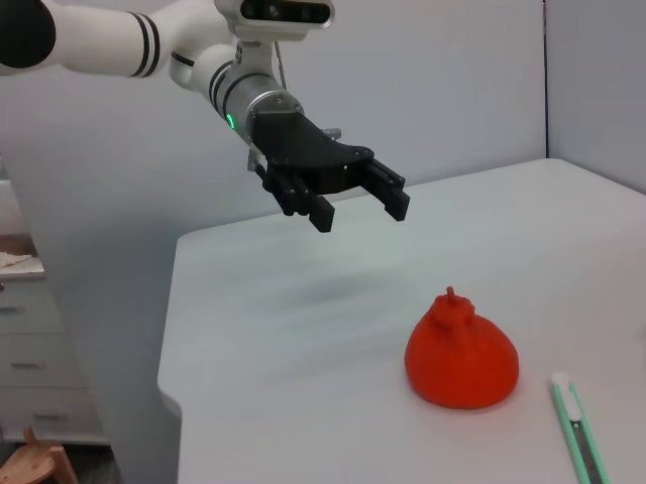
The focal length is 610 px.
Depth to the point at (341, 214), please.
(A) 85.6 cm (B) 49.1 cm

A

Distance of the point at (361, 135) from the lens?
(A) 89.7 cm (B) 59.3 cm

A

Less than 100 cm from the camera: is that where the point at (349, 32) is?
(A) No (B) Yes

B

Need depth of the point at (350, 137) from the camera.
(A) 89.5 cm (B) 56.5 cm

A

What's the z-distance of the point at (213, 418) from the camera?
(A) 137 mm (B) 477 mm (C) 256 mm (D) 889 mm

B

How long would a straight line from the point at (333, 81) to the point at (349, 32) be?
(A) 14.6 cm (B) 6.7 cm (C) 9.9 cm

B

